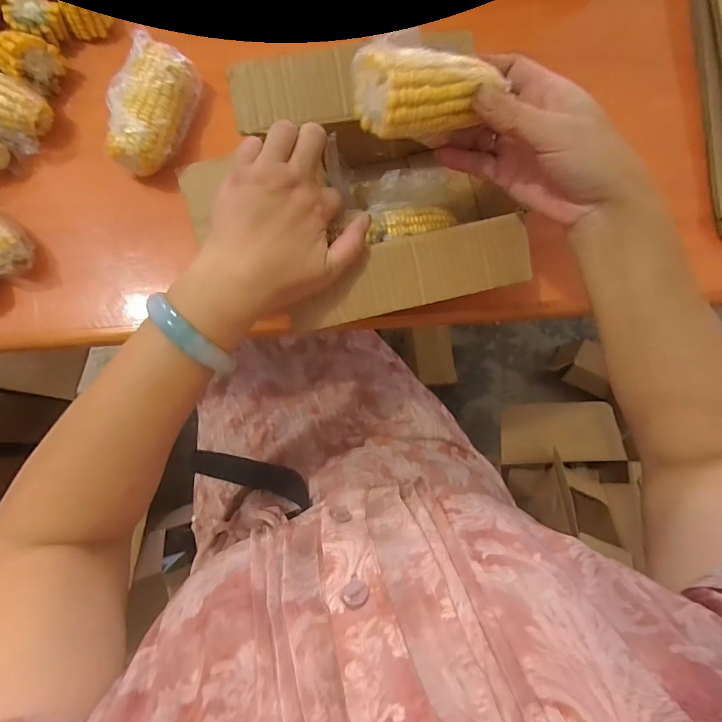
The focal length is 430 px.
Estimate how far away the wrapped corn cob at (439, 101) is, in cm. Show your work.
Edges: (352, 66), (508, 89)
Real size: about 9.9 cm
Apparent size = sqrt((508 - 352)^2 + (89 - 66)^2) = 158 px
Distance = focal length * real size / apparent size = 430 * 9.9 / 158 = 26.9 cm
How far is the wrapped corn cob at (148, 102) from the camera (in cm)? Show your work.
Edges: (175, 48), (123, 166)
Real size: about 11.9 cm
Apparent size = sqrt((175 - 123)^2 + (166 - 48)^2) = 129 px
Distance = focal length * real size / apparent size = 430 * 11.9 / 129 = 39.7 cm
